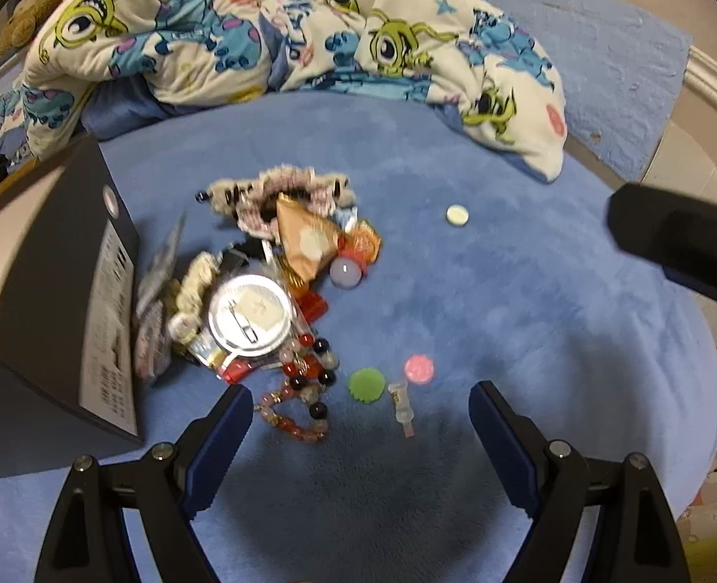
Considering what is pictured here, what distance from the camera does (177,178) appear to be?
12.42 inches

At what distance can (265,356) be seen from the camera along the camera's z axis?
174 millimetres

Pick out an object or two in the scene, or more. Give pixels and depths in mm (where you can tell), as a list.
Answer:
- white button [457, 214]: 258 mm
- green bumpy disc [366, 385]: 171 mm
- blue bed cover [495, 291]: 218 mm
- pink disc [418, 368]: 179 mm
- tiny clear bottle [401, 404]
- orange packet [304, 244]: 196 mm

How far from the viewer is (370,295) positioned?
0.214 m

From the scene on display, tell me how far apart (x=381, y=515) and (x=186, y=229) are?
0.901ft

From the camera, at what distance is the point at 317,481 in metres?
0.140

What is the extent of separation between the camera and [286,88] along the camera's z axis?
0.521 meters

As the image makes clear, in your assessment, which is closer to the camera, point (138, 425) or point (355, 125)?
point (138, 425)

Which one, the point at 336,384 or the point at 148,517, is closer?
the point at 148,517

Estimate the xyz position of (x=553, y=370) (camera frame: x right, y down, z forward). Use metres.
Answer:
(0.134, 0.053, 0.178)

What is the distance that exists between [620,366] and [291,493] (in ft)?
0.825

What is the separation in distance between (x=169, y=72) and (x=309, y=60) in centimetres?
27.5

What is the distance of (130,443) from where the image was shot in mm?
129

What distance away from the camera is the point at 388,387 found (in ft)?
0.565

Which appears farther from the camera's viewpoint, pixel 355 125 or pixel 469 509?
pixel 355 125

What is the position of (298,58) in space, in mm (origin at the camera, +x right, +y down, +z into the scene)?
(-119, -465, 483)

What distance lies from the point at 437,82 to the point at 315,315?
492 millimetres

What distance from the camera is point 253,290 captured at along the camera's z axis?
0.599 feet
